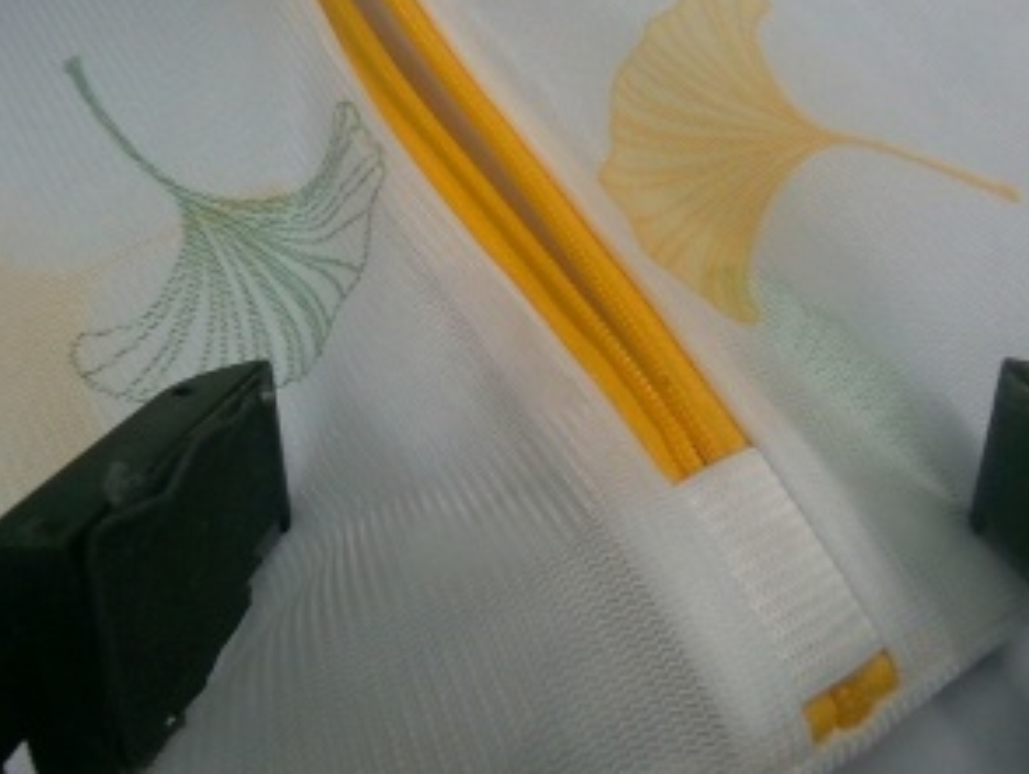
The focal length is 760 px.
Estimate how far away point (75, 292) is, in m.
0.11
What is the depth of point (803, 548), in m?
0.09
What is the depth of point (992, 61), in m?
0.13
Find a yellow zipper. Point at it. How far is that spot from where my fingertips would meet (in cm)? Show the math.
Where the fingertips would meet: at (622, 397), depth ≈ 11.2 cm
Yellow zipper: at (498, 187), depth ≈ 11.6 cm
Forward = object depth - fingertip depth = 11.6 - 11.2 = 0.4 cm
Right of the fingertips ≈ -1.8 cm
Down from the fingertips ≈ -3.2 cm
Distance = sqrt(forward^2 + right^2 + down^2) = sqrt(0.4^2 + (-1.8)^2 + (-3.2)^2) = 3.7 cm
